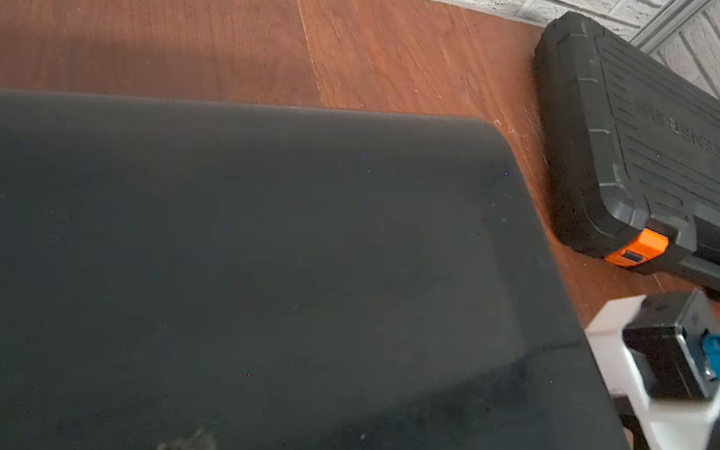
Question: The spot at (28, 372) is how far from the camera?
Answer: roughly 0.111 metres

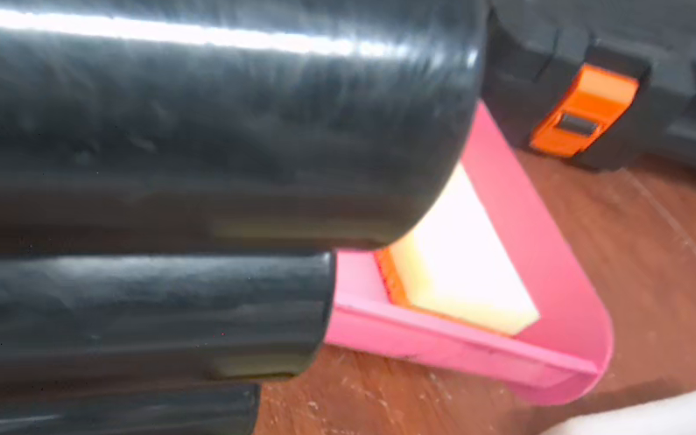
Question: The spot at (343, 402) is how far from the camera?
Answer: roughly 0.261 metres

